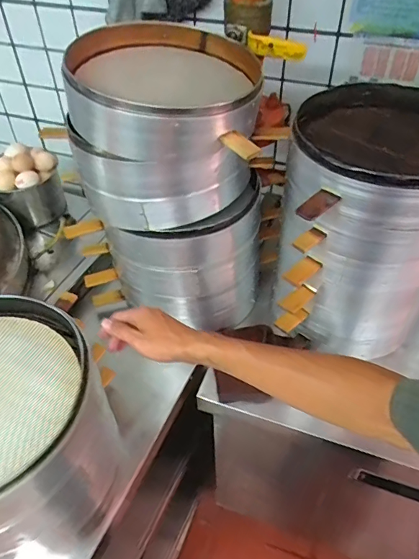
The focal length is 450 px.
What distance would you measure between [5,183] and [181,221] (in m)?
0.47

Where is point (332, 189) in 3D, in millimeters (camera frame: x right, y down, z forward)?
(168, -122, 607)

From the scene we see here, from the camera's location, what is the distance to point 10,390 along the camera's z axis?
1.837 ft

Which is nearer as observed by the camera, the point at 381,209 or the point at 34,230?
the point at 381,209

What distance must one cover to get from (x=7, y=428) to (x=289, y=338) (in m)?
0.53

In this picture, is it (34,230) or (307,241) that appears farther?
(34,230)

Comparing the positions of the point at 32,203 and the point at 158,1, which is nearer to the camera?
the point at 158,1

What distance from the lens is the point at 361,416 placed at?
442mm

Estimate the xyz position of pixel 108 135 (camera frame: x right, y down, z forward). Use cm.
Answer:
(-13.8, -19.8, 61.2)

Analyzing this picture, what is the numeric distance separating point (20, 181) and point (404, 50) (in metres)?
0.81

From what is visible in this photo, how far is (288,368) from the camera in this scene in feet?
1.54

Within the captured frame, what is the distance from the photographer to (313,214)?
1.905 ft

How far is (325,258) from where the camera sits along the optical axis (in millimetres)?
684

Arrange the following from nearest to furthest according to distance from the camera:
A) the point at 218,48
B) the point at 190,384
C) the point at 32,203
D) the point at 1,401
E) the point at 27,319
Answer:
the point at 1,401, the point at 27,319, the point at 218,48, the point at 190,384, the point at 32,203

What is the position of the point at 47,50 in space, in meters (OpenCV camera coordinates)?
(-0.388, -0.549, 1.073)

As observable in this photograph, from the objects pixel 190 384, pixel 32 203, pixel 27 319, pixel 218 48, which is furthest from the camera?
pixel 32 203

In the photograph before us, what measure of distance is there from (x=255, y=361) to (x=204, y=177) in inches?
12.42

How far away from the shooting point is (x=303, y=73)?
2.956ft

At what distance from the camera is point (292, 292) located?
768 mm

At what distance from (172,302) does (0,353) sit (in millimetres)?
310

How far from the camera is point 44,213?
1047 millimetres

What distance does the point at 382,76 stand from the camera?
871 mm

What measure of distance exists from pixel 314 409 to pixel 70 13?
980 mm
